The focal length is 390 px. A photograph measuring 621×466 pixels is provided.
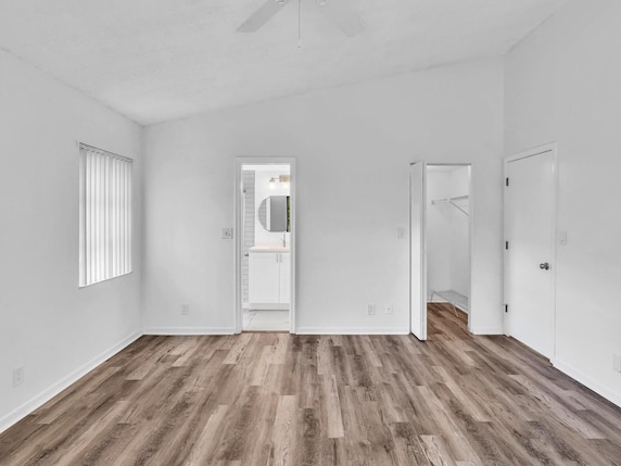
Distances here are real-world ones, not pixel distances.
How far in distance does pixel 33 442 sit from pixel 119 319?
1803mm

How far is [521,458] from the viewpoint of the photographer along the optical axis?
2.13 m

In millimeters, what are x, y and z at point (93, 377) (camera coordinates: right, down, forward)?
(-1825, 1218, 3324)

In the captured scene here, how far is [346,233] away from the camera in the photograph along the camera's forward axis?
4532mm

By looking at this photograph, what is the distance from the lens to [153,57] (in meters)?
2.92

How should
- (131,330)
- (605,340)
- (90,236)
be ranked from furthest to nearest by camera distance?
(131,330), (90,236), (605,340)

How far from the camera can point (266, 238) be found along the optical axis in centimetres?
618

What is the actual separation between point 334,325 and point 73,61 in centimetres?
347

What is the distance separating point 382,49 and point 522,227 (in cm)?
232

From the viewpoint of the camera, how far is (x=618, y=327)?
9.29 ft

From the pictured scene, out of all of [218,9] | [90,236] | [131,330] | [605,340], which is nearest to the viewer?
[218,9]

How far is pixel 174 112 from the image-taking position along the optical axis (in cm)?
425

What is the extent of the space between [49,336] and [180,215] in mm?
1928

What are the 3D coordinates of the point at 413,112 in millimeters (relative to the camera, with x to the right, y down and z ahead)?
(1183, -1388, 4543)

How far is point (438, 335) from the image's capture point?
4.52m

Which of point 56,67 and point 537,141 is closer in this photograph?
point 56,67

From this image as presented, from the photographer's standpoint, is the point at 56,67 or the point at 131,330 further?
the point at 131,330

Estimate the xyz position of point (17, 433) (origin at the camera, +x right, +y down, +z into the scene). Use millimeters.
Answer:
(-1794, 1232, 2419)

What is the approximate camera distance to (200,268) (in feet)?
14.9

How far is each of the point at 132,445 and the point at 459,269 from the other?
524 centimetres

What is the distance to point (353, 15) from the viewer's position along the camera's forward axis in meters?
2.24

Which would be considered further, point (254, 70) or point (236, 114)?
point (236, 114)

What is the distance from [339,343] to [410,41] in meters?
3.07
